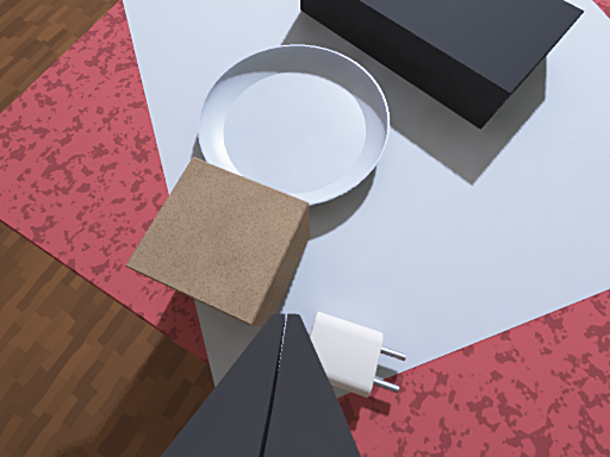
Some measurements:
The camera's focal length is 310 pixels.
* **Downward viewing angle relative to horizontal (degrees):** 72
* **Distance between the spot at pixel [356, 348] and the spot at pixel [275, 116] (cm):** 19
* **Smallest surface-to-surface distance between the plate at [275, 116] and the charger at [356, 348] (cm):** 7
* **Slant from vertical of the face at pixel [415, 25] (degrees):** 89
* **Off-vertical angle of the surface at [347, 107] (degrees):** 90
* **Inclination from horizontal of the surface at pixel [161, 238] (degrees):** 0
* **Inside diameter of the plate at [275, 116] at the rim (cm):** 15
